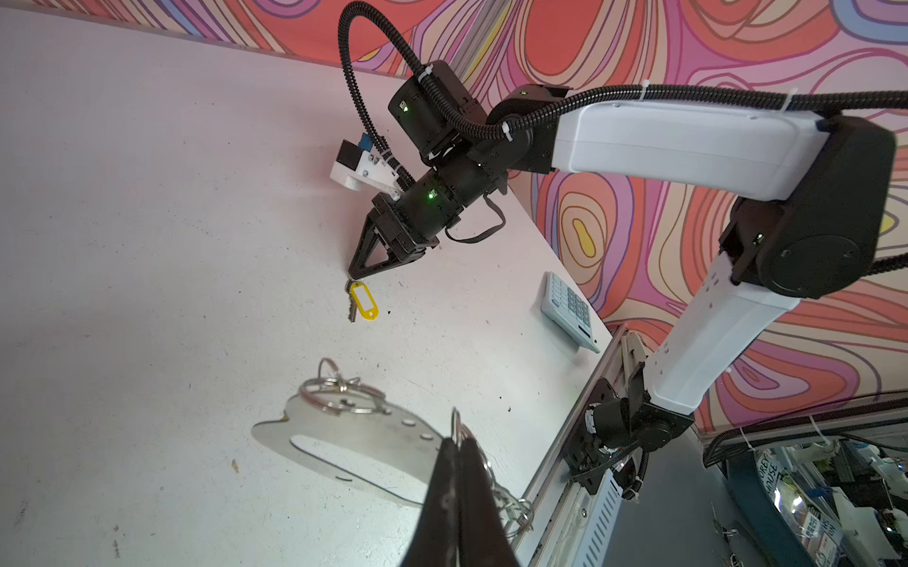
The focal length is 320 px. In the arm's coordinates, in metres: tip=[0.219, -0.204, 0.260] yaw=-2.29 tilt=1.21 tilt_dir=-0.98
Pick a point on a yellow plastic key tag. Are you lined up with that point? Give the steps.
Yellow plastic key tag: at (364, 300)
Going straight down, the gripper lands at: (281, 515)
Error right in the picture ~ 0.031 m
Error up in the picture ~ 0.206 m
Picture right, in the arm's axes = (cos(yaw), sin(yaw)) = (cos(-2.29), sin(-2.29)) = (-0.659, -0.752)
Picture up, in the arm's axes = (-sin(yaw), cos(yaw)) = (0.752, -0.659)
Move = error right * picture right + error up * picture up = 0.031 * (-0.659, -0.752) + 0.206 * (0.752, -0.659) = (0.134, -0.159) m
Goal = tip + move = (0.219, -0.204) + (0.134, -0.159) = (0.353, -0.363) m
Distance to move = sqrt(0.134**2 + (-0.159)**2) = 0.208 m
Lined up (within 0.02 m)? 0.208 >= 0.02, so no
